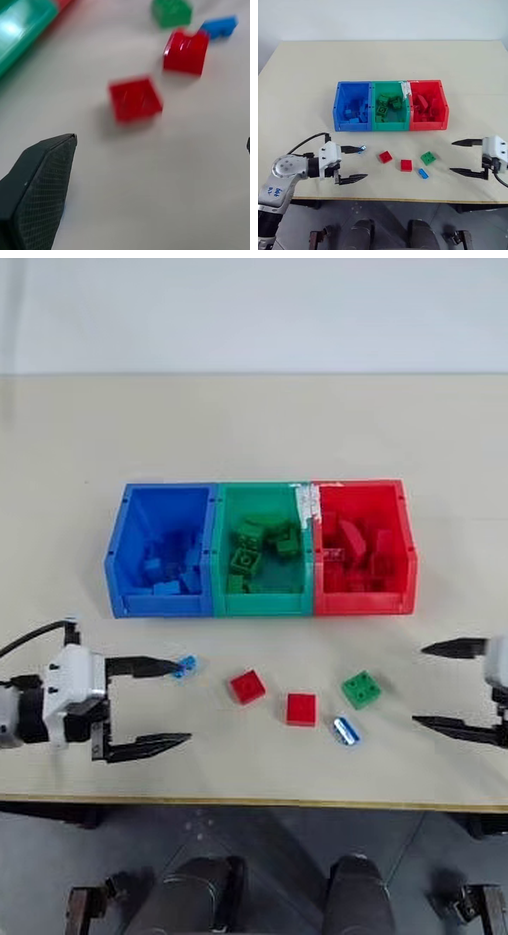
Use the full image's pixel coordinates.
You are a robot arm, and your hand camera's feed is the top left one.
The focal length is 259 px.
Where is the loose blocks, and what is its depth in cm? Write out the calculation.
Position in the image: (135, 99)
Endpoints: (111, 105), (159, 95)
Size in pixels = √((159 − 111)² + (105 − 95)²) = 49 px
Real size ≈ 3.3 cm
Distance = focal length × real size ÷ size in pixels = 259 × 3.3 ÷ 49 = 17.4 cm
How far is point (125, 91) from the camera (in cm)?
18.0
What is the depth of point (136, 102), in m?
0.173
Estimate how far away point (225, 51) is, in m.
0.233
